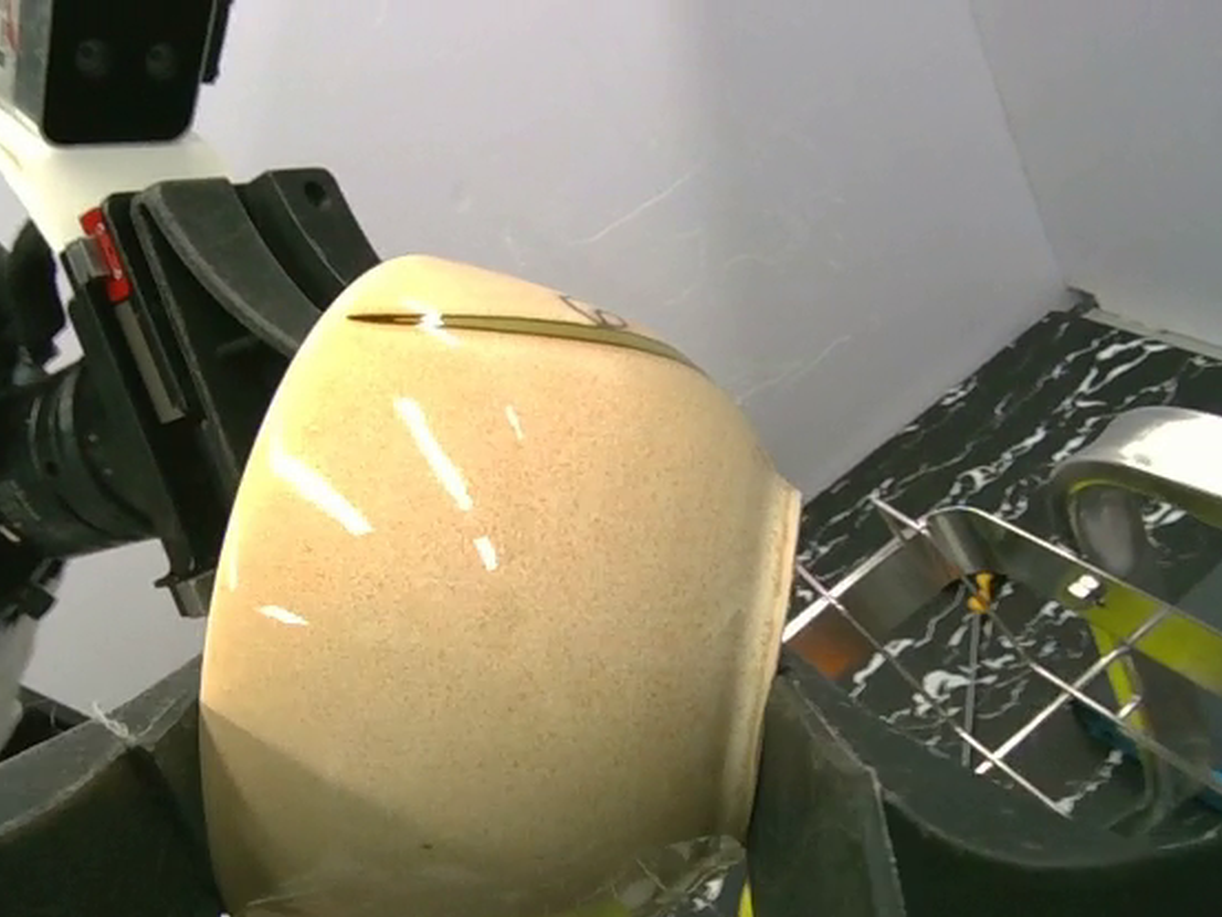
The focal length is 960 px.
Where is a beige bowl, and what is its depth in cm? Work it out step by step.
Location: (509, 551)
Edge pixels: (220, 585), (766, 683)
Size in pixels = √((766 − 220)² + (683 − 585)²) = 555 px
Actual size ≈ 6.5 cm
Distance = focal length × actual size / size in pixels = 960 × 6.5 / 555 = 11.2 cm
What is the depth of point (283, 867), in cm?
11.1
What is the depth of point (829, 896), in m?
0.089
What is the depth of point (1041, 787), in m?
0.599
